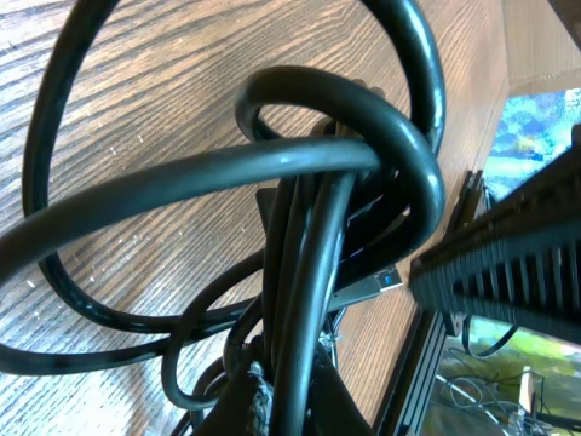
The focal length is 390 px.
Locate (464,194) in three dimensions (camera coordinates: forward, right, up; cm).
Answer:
(54.0, 24.0, 3.3)

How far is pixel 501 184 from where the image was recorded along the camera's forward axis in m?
1.024

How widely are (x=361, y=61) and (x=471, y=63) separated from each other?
361 millimetres

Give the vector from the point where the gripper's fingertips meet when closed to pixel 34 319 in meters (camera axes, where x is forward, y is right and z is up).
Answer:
(0.032, -0.083, 0.001)

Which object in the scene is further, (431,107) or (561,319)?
(561,319)

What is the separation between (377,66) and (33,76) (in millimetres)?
264

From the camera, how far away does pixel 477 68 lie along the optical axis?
60.3 cm

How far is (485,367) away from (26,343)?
5.638ft

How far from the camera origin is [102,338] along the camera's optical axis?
145 mm

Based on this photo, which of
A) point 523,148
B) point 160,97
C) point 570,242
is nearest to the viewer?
point 570,242

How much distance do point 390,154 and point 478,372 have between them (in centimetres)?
172.5

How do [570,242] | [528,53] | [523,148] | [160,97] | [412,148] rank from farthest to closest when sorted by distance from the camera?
[523,148] → [528,53] → [160,97] → [570,242] → [412,148]

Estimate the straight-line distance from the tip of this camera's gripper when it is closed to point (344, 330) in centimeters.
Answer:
20.6

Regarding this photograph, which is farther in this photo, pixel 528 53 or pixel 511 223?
pixel 528 53

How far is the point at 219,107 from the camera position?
7.44 inches

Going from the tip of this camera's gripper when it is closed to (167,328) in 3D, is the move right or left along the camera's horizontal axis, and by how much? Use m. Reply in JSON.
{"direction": "left", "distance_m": 0.048}

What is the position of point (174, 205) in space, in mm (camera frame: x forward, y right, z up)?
(170, -50, 6)

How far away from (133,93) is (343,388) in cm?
13.5

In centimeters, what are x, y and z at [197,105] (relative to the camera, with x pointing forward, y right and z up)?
(17.8, -4.2, 5.1)

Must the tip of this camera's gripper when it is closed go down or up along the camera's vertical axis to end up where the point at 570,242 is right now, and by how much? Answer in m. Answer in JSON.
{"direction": "up", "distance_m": 0.026}

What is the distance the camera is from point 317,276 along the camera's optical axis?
61 millimetres

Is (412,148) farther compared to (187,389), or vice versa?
(187,389)

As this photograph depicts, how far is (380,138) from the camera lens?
0.060 meters

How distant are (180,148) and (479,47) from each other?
0.611 m

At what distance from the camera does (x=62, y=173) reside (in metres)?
0.133

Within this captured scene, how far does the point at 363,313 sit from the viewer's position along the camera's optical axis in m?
0.316

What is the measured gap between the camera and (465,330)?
43.1 cm
